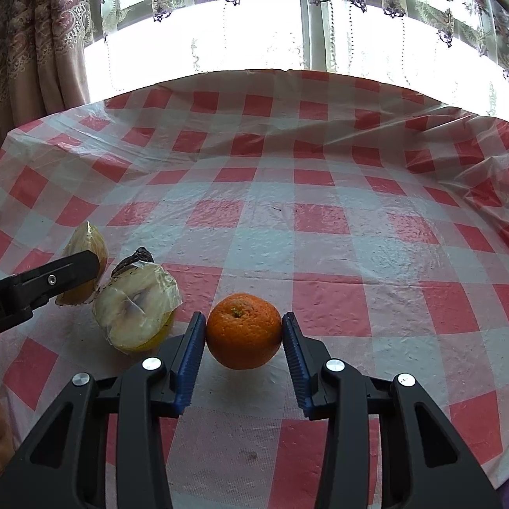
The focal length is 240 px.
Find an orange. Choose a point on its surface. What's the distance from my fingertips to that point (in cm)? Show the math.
Where the fingertips would meet: at (246, 325), depth ≈ 12.9 cm
Orange: at (243, 333), depth ≈ 10.7 cm
Ahead = object depth − fingertip depth = 10.7 − 12.9 = -2.2 cm
Right of the fingertips ≈ -0.1 cm
Down from the fingertips ≈ -0.3 cm
Straight-line distance = √(ahead² + right² + down²) = √((-2.2)² + (-0.1)² + (-0.3)²) = 2.2 cm
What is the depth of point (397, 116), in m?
0.353
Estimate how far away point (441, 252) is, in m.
0.191
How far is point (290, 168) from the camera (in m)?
0.347
